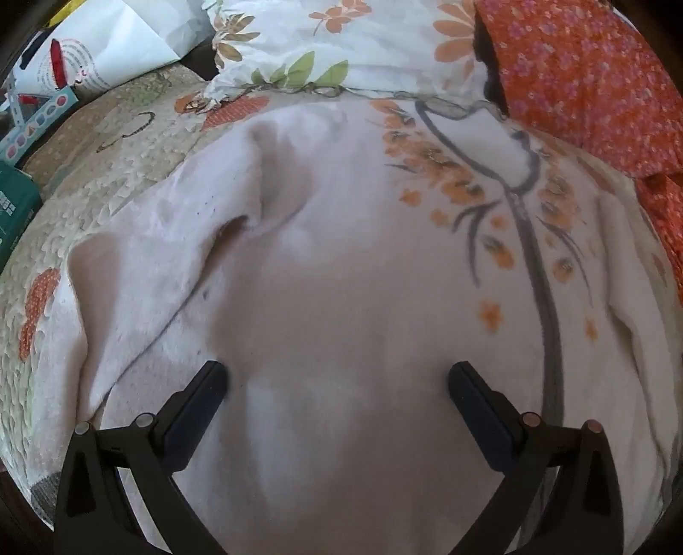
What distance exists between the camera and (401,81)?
258 millimetres

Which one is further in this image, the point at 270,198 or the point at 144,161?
the point at 144,161

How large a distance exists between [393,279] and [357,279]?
0.020 metres

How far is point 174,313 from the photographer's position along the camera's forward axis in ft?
0.413

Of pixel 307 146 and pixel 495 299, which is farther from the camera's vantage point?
pixel 307 146

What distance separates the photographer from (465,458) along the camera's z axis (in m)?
0.088

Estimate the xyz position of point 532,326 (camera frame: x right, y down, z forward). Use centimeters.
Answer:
(11.0, 2.3, 11.8)

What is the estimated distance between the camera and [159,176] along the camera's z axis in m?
0.190

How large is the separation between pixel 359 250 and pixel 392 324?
0.048 meters

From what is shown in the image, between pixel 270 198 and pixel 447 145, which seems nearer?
pixel 270 198

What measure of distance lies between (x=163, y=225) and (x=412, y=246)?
17.4cm

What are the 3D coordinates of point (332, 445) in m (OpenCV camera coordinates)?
(-0.002, 0.066, 0.094)

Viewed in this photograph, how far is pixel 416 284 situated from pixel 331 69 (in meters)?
0.301

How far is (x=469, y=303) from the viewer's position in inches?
5.14

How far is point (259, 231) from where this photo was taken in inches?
6.28

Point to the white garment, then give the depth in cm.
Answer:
[341,265], 14.5 cm

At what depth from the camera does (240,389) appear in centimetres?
10.6

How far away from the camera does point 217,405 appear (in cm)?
9.4
